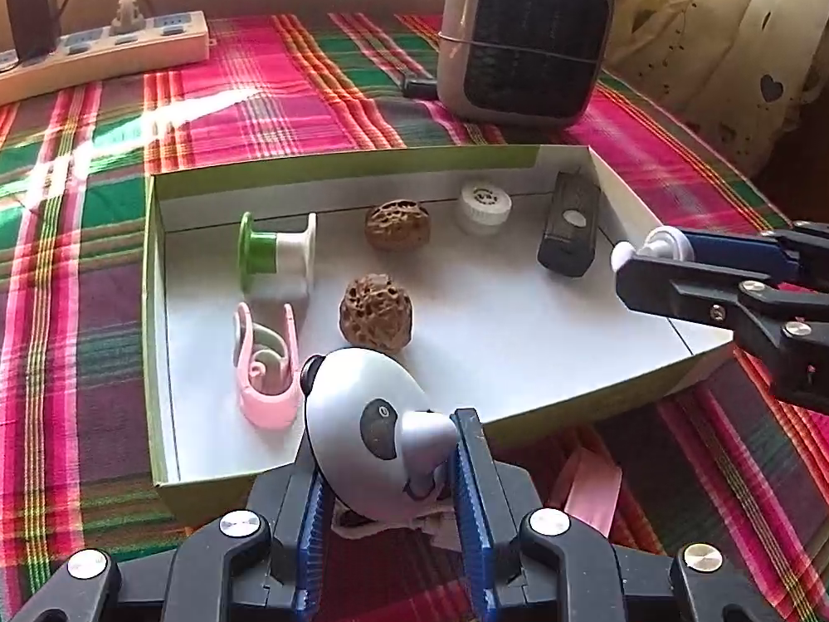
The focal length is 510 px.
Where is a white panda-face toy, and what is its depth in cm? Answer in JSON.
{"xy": [382, 448], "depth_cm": 9.8}
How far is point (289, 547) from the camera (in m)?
0.074
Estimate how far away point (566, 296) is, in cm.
23.9
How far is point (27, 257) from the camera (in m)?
0.208
